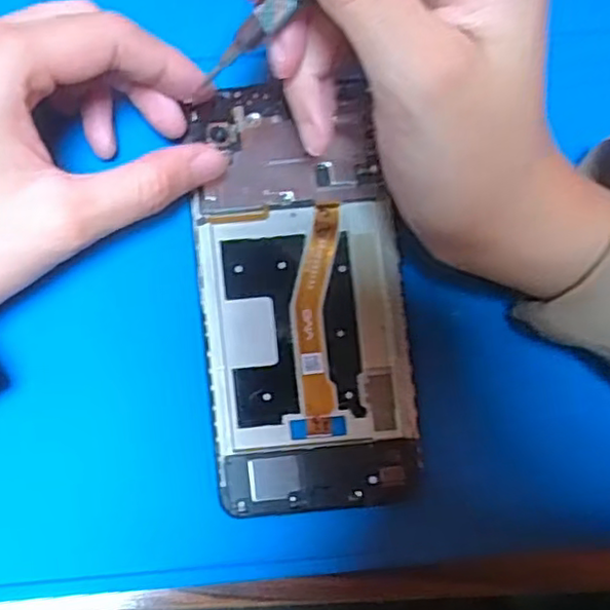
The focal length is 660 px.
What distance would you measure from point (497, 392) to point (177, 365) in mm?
116

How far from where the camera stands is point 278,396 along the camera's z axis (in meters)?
0.231

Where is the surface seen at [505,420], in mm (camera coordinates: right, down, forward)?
(70, 44, 256)

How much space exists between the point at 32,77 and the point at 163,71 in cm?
4.6

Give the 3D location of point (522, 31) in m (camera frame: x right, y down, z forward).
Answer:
(0.050, -0.066, 0.193)

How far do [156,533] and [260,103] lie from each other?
0.515 ft

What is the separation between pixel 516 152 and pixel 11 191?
13.8cm

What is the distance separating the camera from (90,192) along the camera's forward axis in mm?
193

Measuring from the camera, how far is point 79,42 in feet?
0.612

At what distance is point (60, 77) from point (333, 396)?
0.439 ft

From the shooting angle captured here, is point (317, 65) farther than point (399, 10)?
Yes

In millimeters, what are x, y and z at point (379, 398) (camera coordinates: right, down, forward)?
(24, 35, 240)

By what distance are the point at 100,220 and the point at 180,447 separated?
0.270 feet

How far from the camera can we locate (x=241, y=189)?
239 millimetres

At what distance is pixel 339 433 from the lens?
0.233 meters

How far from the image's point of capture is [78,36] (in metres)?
0.186

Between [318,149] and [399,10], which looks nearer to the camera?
[399,10]

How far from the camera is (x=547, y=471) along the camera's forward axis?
257 millimetres

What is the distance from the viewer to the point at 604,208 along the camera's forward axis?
0.217 meters

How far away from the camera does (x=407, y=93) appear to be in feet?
0.612
